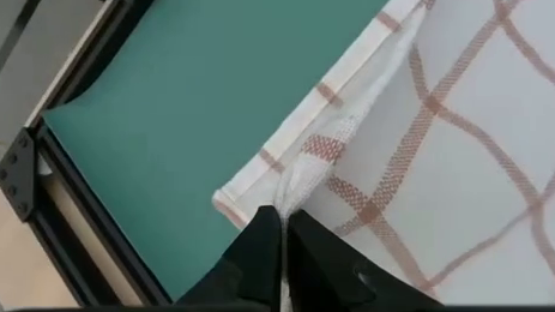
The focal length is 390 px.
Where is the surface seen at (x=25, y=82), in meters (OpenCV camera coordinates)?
(-1.044, -0.306, 1.525)

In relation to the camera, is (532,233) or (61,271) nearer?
(532,233)

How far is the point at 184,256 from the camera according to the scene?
27.2 centimetres

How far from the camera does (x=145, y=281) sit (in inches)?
10.48

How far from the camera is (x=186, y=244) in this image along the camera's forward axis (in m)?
0.274

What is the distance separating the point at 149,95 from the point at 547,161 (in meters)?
0.260

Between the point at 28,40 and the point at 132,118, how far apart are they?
62.87 inches

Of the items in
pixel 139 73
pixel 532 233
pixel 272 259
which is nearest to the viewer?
pixel 272 259

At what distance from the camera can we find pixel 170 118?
0.948 ft

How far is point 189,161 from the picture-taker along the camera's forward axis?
28.2cm

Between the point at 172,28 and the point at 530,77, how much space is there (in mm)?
234

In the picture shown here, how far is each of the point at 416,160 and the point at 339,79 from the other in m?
0.068

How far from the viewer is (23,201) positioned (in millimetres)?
311

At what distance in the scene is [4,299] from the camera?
1.143ft

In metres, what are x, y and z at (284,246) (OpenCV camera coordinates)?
(0.002, 0.021, 0.092)

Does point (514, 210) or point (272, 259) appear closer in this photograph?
point (272, 259)

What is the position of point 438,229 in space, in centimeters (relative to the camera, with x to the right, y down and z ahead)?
(8.9, 4.1, 22.3)

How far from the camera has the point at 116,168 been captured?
0.976 feet

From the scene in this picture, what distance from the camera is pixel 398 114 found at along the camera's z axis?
226 millimetres

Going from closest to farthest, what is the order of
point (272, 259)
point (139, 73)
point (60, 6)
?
point (272, 259)
point (139, 73)
point (60, 6)

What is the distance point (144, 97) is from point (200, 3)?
0.083 meters

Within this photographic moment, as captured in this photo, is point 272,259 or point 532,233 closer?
point 272,259

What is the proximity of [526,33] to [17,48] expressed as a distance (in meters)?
1.850
